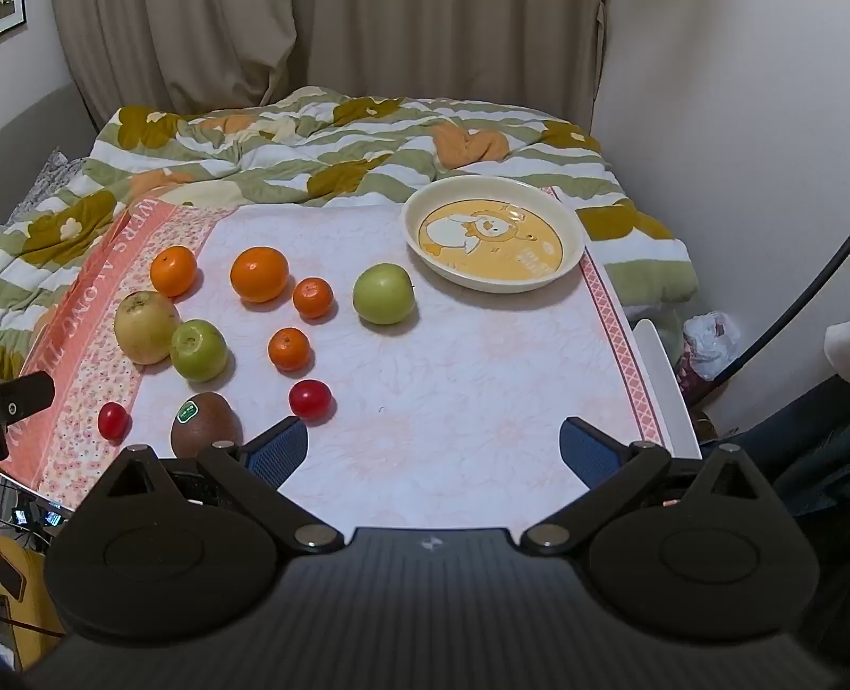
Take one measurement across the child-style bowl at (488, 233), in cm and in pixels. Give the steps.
True size ≈ 19.5 cm
Edges: (403, 226), (584, 243)
Size in pixels = √((584 − 403)² + (243 − 226)²) = 182 px
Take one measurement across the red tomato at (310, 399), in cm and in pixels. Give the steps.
True size ≈ 3.2 cm
Edges: (290, 389), (328, 408)
Size in pixels = √((328 − 290)² + (408 − 389)²) = 42 px
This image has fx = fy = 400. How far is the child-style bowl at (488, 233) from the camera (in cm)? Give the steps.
Distance = focal length × true size / size in pixels = 400 × 19.5 / 182 = 42.9 cm
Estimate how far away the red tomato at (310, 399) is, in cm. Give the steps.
Distance = focal length × true size / size in pixels = 400 × 3.2 / 42 = 30.5 cm
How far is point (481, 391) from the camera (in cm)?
31.8
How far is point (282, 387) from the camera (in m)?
0.315
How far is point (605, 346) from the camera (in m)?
0.347
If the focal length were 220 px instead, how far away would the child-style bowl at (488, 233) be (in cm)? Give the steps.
Distance = focal length × true size / size in pixels = 220 × 19.5 / 182 = 23.6 cm
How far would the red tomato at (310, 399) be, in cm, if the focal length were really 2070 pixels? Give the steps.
Distance = focal length × true size / size in pixels = 2070 × 3.2 / 42 = 157.7 cm
